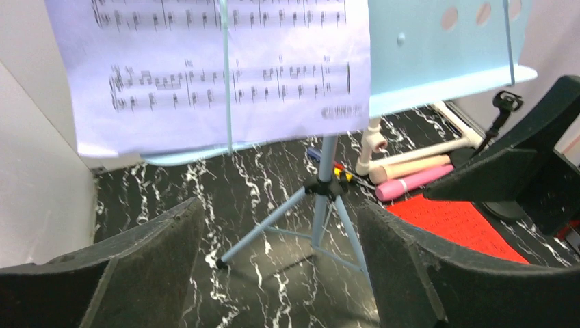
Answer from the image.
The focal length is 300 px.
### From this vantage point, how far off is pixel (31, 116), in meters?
The depth is 0.628 meters.

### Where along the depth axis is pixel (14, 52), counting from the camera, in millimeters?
Around 575 millimeters.

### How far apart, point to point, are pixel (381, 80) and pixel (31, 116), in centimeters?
I'd say 73.0 centimeters.

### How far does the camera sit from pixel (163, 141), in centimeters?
Pixel (163, 141) sits about 20.2 centimeters away.

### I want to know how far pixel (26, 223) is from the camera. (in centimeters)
About 52.8 centimeters.

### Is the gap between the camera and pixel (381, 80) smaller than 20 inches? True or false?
True.

